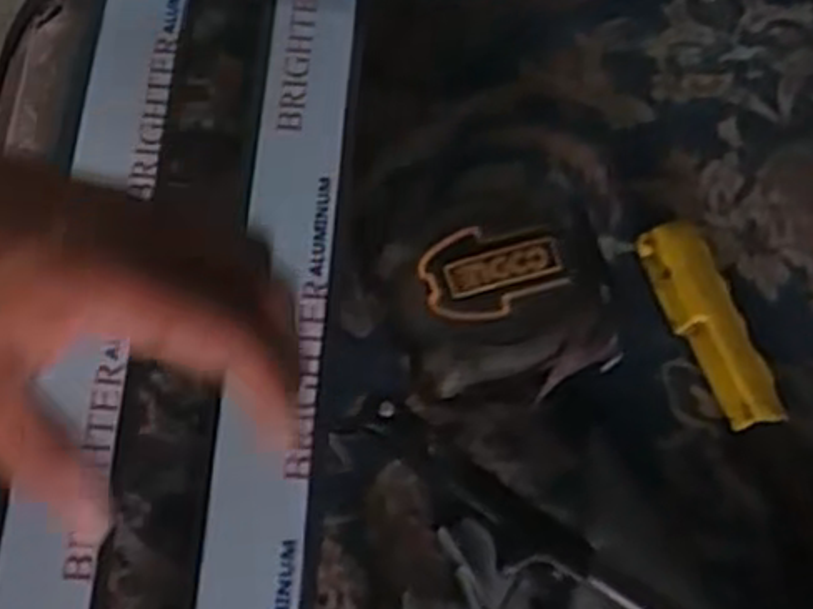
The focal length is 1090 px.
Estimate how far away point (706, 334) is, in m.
0.461
